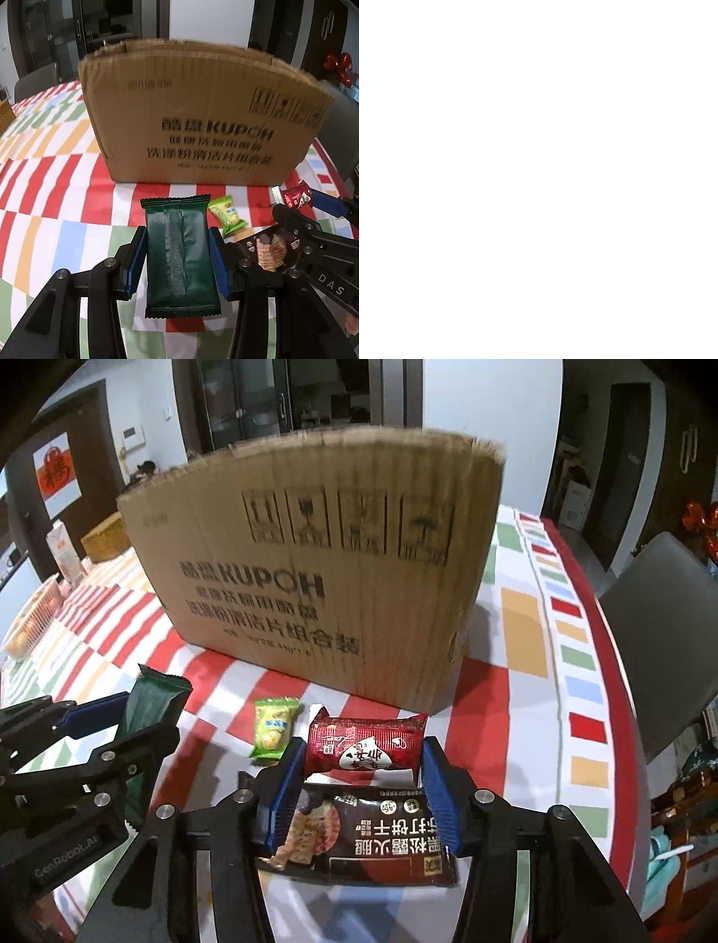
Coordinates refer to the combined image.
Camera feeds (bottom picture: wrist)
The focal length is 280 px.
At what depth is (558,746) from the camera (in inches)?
6.08

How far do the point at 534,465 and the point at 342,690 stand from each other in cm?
133.0

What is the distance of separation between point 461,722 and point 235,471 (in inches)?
7.32

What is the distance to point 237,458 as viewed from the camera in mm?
75

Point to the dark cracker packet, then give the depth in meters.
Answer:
[359, 835], 0.120 meters

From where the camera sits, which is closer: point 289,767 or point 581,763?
point 289,767

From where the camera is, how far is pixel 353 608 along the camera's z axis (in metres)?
0.121

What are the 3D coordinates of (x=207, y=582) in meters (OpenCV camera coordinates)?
(-0.093, -0.051, 0.141)

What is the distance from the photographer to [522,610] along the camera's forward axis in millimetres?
239

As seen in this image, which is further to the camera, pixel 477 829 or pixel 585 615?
pixel 585 615

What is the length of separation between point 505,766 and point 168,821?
17.5 cm

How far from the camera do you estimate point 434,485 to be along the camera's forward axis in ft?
0.222

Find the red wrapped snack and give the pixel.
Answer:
(365, 747)

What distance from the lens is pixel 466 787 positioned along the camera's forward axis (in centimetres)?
7.8

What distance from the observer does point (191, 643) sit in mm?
225

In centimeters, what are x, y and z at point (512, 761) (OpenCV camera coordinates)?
(9.6, 6.0, 15.3)

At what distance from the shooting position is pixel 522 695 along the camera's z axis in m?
0.182

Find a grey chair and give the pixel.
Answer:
(664,637)

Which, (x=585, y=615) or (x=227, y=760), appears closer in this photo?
(x=227, y=760)

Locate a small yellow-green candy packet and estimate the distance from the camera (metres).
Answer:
(273, 728), 0.160 metres

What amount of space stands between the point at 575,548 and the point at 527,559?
272.0 cm
